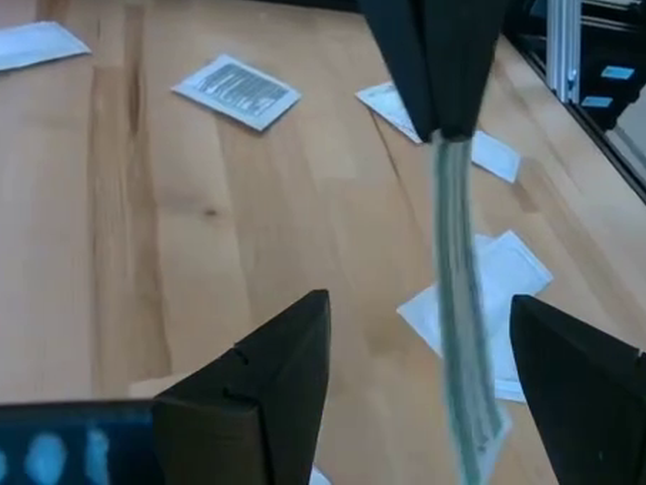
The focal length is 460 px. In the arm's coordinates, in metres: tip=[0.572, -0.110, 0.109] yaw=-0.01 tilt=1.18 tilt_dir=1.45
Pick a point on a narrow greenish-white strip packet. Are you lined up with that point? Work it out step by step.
Narrow greenish-white strip packet: pixel (459, 293)
Going straight down, the gripper lands at: (427, 312)
Offset right in the picture ≈ 0.002 m
Offset up in the picture ≈ -0.005 m (measured parallel to the ground, though from here the point appears above the landing spot)
Picture right, in the arm's axes = (cos(yaw), sin(yaw)) = (cos(-0.01), sin(-0.01)) = (1.000, -0.010)
Picture up, in the arm's axes = (-sin(yaw), cos(yaw)) = (0.010, 1.000)
Move = offset right * picture right + offset up * picture up = 0.002 * (1.000, -0.010) + (-0.005) * (0.010, 1.000) = (0.002, -0.005) m
Goal = tip + move = (0.572, -0.110) + (0.002, -0.005) = (0.574, -0.115) m
Distance to move = sqrt(0.002^2 + (-0.005)^2) = 0.005 m
Lined up (within 0.02 m)? 0.005 < 0.02, so yes
